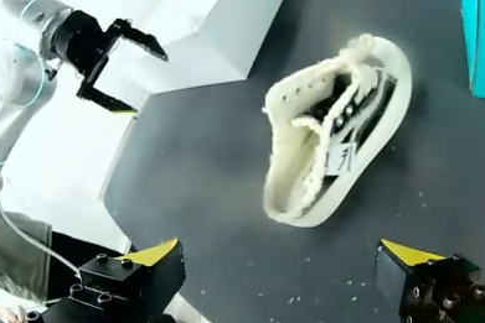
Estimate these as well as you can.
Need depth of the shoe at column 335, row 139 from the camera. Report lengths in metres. 0.248 m
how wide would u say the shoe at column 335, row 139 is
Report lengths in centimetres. 14.1 cm
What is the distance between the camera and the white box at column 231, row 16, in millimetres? 424 mm
